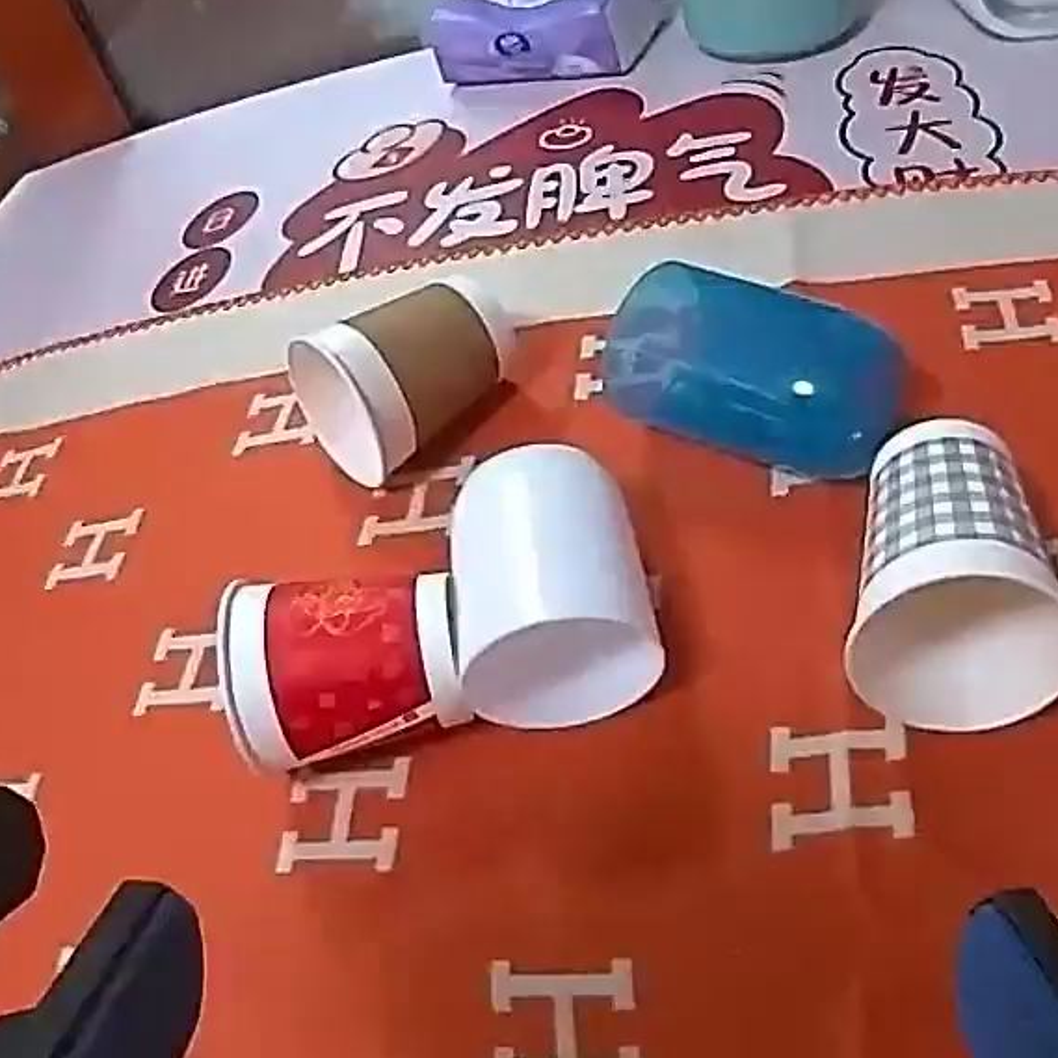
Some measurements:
**how long is the thing, the white cup at (553, 599)
(in meters)**
0.103

**Guess how far the white cup at (553, 599) is from the lens. (in meters)**
0.370

**What's the grasp width for the white cup at (553, 599)? (in meters)**
0.064

**Wider than 0.1 m? I mean the red cup at (326, 666). True or false?**
false

**Depth to the red cup at (326, 666), please. (in meters)**
0.379

